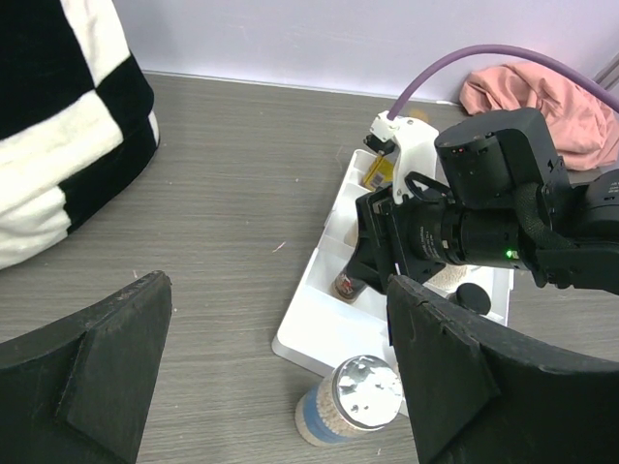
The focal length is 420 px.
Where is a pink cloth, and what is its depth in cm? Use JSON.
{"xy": [509, 86], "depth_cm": 78.2}
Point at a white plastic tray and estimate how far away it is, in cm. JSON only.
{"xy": [331, 330], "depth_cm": 51.4}
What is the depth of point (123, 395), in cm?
10.7
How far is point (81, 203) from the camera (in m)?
0.438
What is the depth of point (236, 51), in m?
0.705
